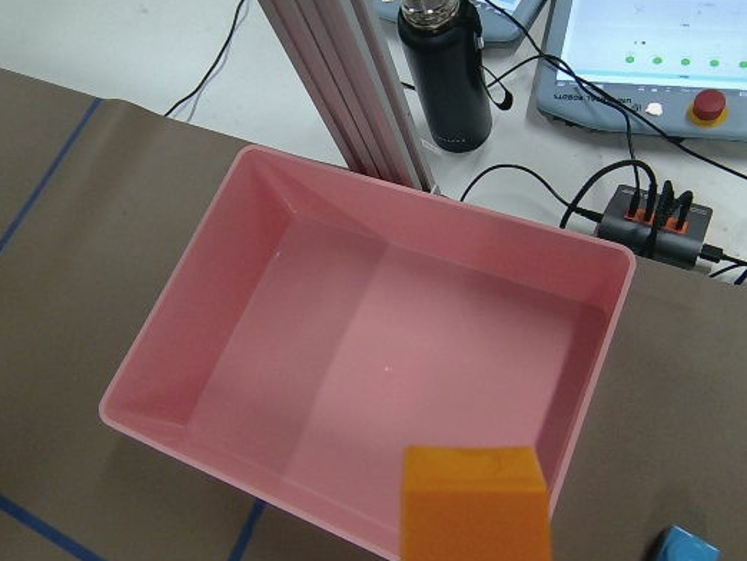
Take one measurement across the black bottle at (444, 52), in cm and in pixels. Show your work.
Real span ≈ 7.2 cm
Edge pixels: (408, 63), (482, 41)
Span in pixels = √((482 − 408)² + (63 − 41)²) = 77 px
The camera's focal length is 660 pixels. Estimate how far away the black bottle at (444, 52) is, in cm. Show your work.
Depth = focal length × real span / span in pixels = 660 × 7.2 / 77 = 61.7 cm
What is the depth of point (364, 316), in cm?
57.3
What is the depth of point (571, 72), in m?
0.72
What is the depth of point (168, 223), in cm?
66.0
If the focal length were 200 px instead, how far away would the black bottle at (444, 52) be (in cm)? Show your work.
Depth = focal length × real span / span in pixels = 200 × 7.2 / 77 = 18.7 cm
